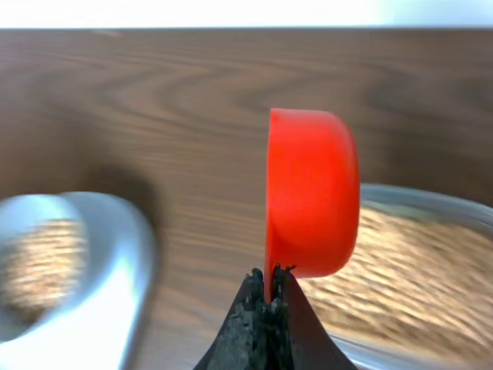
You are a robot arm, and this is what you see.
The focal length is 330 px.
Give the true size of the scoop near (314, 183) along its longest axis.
52 mm.
